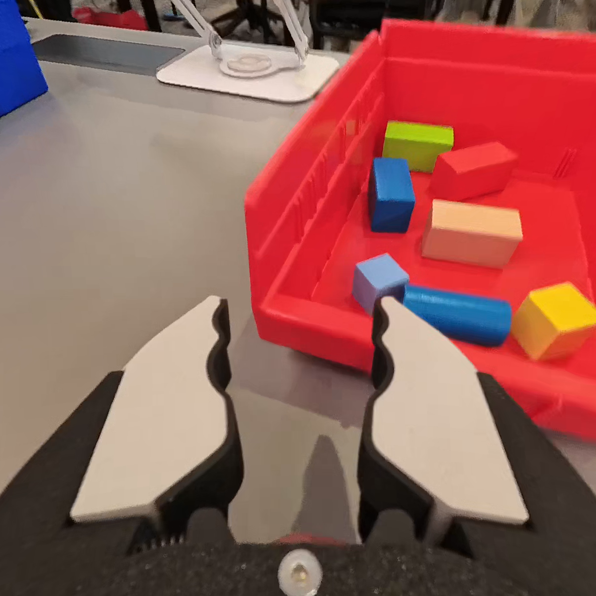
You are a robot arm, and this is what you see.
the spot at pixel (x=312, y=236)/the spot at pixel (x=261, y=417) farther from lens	The spot at pixel (x=312, y=236).
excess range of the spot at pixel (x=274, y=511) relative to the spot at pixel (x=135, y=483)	9.9 cm.
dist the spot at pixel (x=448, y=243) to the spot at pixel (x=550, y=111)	16.9 cm.
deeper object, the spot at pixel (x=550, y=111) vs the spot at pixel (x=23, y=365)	The spot at pixel (x=550, y=111).
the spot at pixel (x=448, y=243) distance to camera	26.0 cm.
